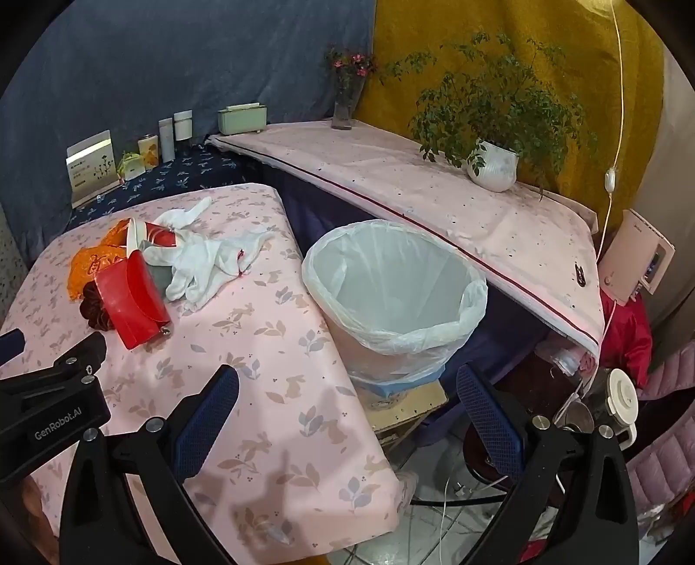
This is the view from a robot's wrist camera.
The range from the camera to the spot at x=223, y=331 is 27cm.
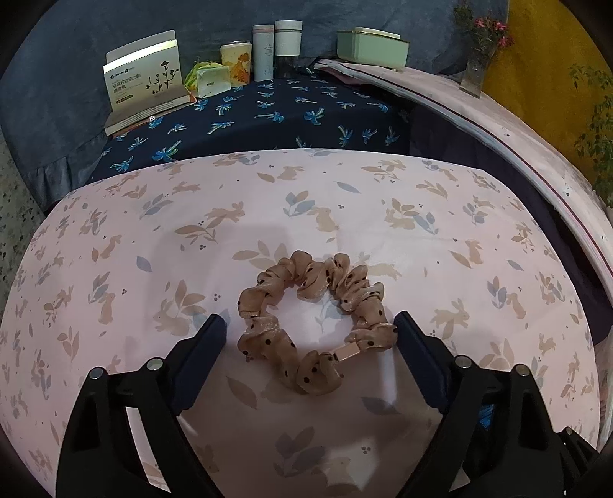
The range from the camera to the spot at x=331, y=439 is 8cm.
